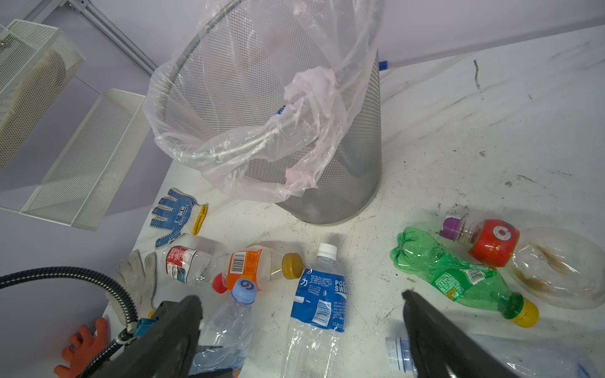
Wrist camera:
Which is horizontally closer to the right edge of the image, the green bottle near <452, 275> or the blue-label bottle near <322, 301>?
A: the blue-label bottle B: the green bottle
B
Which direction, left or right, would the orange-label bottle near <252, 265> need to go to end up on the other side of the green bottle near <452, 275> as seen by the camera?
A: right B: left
A
